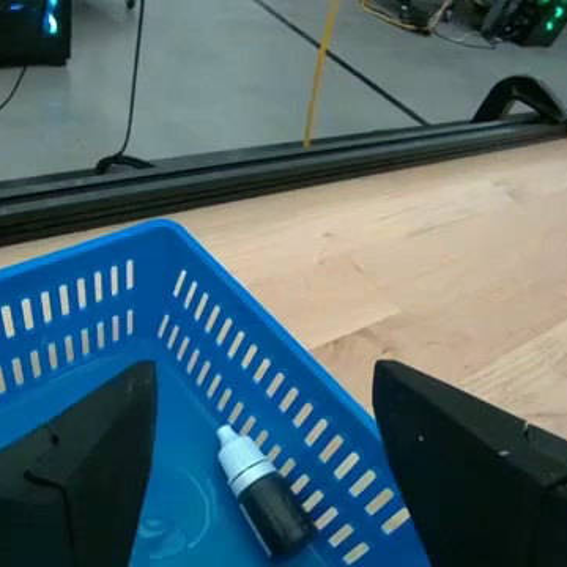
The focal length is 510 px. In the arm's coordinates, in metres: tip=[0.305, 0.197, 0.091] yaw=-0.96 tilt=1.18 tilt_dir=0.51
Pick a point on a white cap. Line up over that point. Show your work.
White cap: at (246, 465)
Spot straight below the gripper: (175, 546)
Offset right in the picture ≈ 0.020 m
Offset up in the picture ≈ 0.022 m
Picture right, in the arm's axes = (cos(yaw), sin(yaw)) = (cos(-0.96), sin(-0.96)) = (0.574, -0.819)
Picture up, in the arm's axes = (-sin(yaw), cos(yaw)) = (0.819, 0.574)
Move = offset right · picture right + offset up · picture up = 0.020 · (0.574, -0.819) + 0.022 · (0.819, 0.574) = (0.029, -0.004) m
New position = tip + move = (0.305, 0.197) + (0.029, -0.004) = (0.334, 0.193) m
Distance to move = √(0.029² + (-0.004)²) = 0.029 m
Lined up before moving (within 0.02 m)? 0.029 ≥ 0.02, so no
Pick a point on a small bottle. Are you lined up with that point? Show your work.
Small bottle: at (281, 522)
Spot straight below the gripper: (175, 546)
Offset right in the picture ≈ 0.032 m
Offset up in the picture ≈ 0.003 m
Picture right, in the arm's axes = (cos(yaw), sin(yaw)) = (cos(-0.96), sin(-0.96)) = (0.574, -0.819)
Picture up, in the arm's axes = (-sin(yaw), cos(yaw)) = (0.819, 0.574)
Move = offset right · picture right + offset up · picture up = 0.032 · (0.574, -0.819) + 0.003 · (0.819, 0.574) = (0.021, -0.024) m
New position = tip + move = (0.305, 0.197) + (0.021, -0.024) = (0.326, 0.173) m
Distance to move = √(0.021² + (-0.024)²) = 0.032 m
Lined up (within 0.02 m)? 0.032 ≥ 0.02, so no
